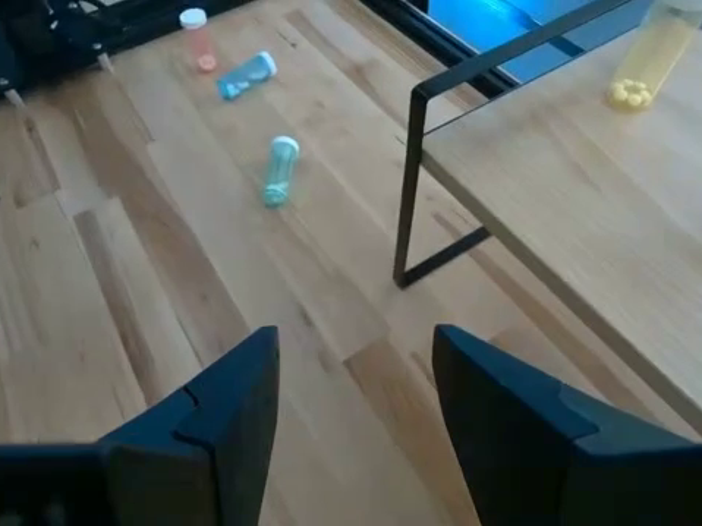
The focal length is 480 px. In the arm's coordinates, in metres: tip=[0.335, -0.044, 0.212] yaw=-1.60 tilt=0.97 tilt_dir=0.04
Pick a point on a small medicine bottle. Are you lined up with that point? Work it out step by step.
Small medicine bottle: pixel (663, 27)
Going straight down, the gripper lands at: (372, 498)
Offset right in the image ≈ 0.146 m
Offset up in the image ≈ 0.167 m
Image right, in the arm's axes = (cos(yaw), sin(yaw)) = (cos(-1.60), sin(-1.60)) = (-0.029, -1.000)
Image up, in the arm's axes = (-sin(yaw), cos(yaw)) = (1.000, -0.029)
Move = offset right · image right + offset up · image up = 0.146 · (-0.029, -1.000) + 0.167 · (1.000, -0.029) = (0.163, -0.151) m
Target = tip + move = (0.335, -0.044) + (0.163, -0.151) = (0.498, -0.195) m
Distance to move = √(0.163² + (-0.151)²) = 0.222 m
Lined up (within 0.02 m)? 0.222 ≥ 0.02, so no
